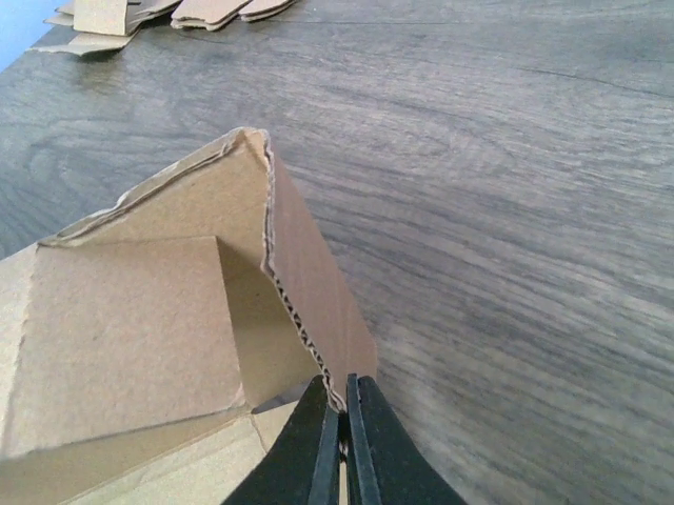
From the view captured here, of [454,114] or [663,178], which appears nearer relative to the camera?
[663,178]

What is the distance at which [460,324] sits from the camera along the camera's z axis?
17.0cm

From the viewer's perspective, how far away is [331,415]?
0.246ft

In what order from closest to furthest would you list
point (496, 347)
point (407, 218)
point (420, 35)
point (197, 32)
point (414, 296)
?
point (496, 347) → point (414, 296) → point (407, 218) → point (420, 35) → point (197, 32)

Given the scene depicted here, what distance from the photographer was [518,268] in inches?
6.86

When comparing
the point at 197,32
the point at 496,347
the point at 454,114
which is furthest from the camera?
the point at 197,32

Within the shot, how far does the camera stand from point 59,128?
1.227 feet

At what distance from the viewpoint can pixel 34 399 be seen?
83mm

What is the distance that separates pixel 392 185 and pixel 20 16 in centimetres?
61.1

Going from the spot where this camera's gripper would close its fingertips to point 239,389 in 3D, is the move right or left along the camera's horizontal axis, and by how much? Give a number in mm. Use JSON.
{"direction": "left", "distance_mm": 23}

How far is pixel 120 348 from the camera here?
9.1cm

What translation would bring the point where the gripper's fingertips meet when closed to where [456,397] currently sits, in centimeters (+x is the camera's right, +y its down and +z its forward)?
(4.5, 2.1, 6.1)

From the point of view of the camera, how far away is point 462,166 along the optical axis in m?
0.211

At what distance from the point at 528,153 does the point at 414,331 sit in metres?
0.107

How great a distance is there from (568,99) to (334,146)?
128 millimetres

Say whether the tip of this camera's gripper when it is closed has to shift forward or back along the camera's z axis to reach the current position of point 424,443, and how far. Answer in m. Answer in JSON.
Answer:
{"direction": "forward", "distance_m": 0.057}

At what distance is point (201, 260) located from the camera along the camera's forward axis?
106 millimetres

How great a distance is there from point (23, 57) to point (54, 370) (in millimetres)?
592

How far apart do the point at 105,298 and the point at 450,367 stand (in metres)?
0.125

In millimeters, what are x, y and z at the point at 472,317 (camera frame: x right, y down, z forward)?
(57, 27, 170)

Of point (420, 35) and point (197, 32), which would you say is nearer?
point (420, 35)

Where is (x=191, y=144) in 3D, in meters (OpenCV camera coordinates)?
(-0.104, -0.078, 0.295)

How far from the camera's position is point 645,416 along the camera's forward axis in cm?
13.5

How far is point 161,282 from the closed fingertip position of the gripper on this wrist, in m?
0.052

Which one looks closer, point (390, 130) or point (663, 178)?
point (663, 178)

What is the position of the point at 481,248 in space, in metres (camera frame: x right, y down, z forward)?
(0.066, -0.002, 0.184)
